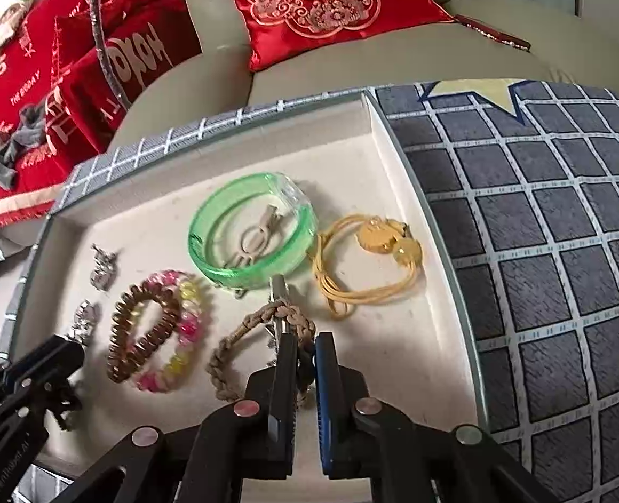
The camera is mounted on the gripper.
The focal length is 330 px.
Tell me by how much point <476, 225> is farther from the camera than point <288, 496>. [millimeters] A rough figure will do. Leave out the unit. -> 48
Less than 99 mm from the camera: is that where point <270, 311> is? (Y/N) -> N
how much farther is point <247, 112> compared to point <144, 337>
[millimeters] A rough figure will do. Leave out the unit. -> 118
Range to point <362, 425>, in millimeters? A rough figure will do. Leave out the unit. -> 74
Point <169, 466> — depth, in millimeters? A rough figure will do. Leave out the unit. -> 61
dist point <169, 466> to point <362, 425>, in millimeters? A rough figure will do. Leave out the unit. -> 49
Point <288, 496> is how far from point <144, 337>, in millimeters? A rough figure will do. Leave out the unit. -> 109
